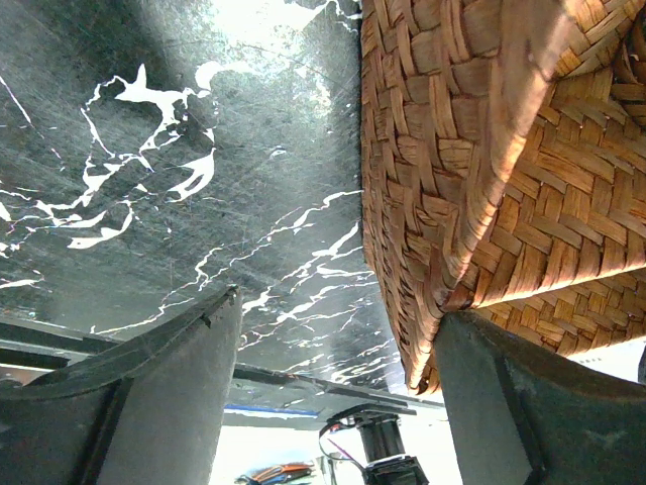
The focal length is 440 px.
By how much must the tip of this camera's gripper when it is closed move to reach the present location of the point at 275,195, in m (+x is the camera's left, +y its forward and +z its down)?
(0.024, 0.035, -0.039)

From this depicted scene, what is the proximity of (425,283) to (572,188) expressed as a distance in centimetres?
5.8

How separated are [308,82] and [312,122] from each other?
0.057 feet

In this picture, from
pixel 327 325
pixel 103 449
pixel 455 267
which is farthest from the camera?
pixel 327 325

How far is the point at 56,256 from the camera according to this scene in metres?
0.189

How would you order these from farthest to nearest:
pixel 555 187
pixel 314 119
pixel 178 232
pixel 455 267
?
pixel 178 232 > pixel 314 119 > pixel 555 187 > pixel 455 267

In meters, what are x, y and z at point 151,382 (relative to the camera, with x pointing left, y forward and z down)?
(0.032, 0.081, 0.026)

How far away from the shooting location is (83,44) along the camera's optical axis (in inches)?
4.61

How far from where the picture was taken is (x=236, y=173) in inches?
6.66

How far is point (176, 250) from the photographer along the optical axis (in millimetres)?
202

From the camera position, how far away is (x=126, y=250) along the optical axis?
19.6cm

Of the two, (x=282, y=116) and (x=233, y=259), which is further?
(x=233, y=259)

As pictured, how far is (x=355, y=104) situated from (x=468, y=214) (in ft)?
0.253

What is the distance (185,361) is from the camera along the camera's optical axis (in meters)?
0.098

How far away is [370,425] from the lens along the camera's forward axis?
65.7 centimetres

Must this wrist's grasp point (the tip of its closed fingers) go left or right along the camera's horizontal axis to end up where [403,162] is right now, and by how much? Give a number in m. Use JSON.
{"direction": "right", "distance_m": 0.018}

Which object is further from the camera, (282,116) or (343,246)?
(343,246)

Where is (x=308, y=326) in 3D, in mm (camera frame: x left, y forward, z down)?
(10, 314, 61)

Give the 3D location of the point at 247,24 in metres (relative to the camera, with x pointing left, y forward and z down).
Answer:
(0.021, 0.121, -0.060)

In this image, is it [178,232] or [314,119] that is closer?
[314,119]

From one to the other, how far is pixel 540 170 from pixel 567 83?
41 mm

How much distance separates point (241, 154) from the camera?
16.1 centimetres

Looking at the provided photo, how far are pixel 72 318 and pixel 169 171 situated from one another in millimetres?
127

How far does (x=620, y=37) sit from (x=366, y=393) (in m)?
0.485

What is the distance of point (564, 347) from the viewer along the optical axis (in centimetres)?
20.7

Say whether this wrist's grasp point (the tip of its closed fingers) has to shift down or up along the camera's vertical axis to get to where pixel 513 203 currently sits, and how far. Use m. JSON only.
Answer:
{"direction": "up", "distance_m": 0.031}

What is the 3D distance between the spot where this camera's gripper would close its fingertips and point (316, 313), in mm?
152
